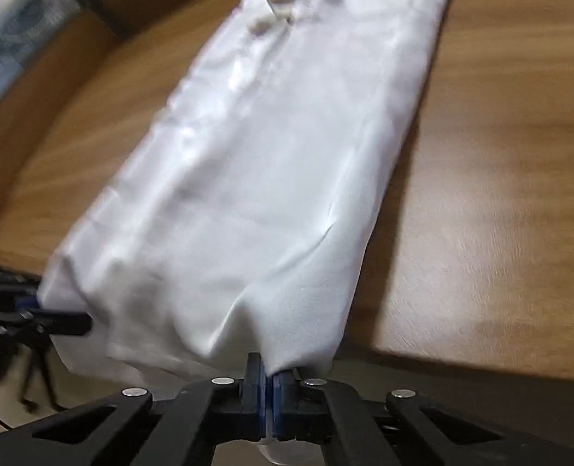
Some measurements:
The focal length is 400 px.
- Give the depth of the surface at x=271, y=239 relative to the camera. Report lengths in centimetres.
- 18.6 cm
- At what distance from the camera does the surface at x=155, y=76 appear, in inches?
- 19.5 in
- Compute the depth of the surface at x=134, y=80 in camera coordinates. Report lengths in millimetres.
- 550 mm
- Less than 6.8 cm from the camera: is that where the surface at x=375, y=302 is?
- No
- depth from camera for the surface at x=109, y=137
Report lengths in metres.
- 0.457 m
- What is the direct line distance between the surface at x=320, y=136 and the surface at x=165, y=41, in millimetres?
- 484 mm
